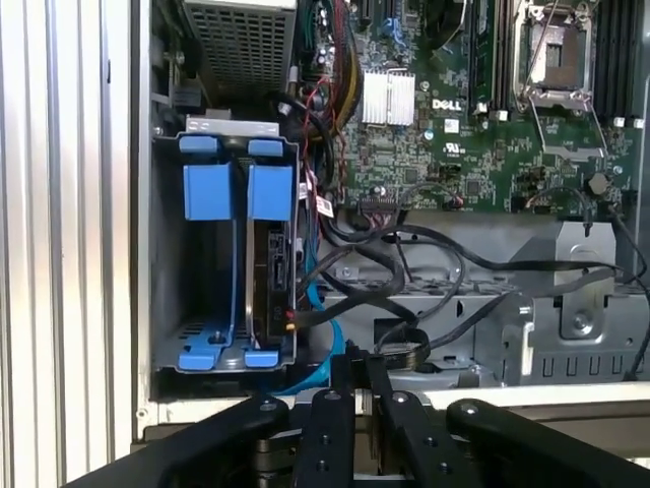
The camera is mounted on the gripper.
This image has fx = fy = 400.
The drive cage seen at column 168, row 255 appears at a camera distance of 226 millimetres.
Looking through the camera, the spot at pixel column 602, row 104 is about 370 millimetres away.
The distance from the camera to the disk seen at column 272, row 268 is 206 millimetres.
